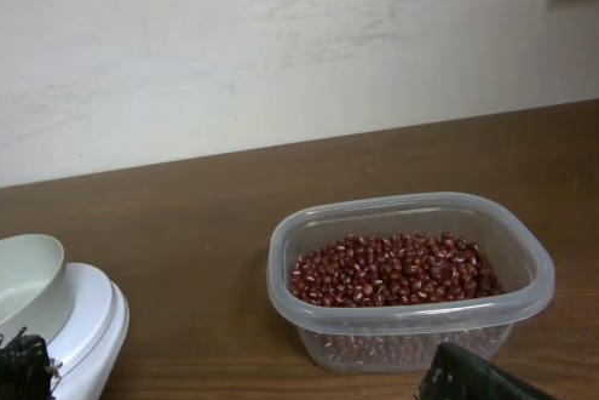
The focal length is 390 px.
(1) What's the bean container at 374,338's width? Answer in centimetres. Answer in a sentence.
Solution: The physical width of the bean container at 374,338 comes out to 15.6 cm.
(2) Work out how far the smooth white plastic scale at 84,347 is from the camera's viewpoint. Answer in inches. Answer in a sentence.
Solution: Relative to the camera, the smooth white plastic scale at 84,347 sits at a depth of 10.9 in.
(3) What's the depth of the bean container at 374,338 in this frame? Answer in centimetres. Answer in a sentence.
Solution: Looking through the camera, the bean container at 374,338 is about 22.6 cm away.
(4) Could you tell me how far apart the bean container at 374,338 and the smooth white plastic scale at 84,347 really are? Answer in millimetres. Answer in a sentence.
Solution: Between the bean container at 374,338 and the smooth white plastic scale at 84,347, the distance is 197 mm.
